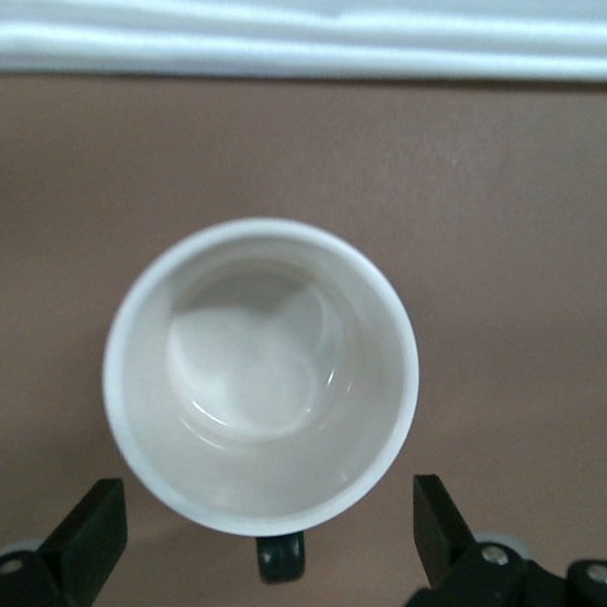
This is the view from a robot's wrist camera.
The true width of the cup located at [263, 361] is 5.2 in.
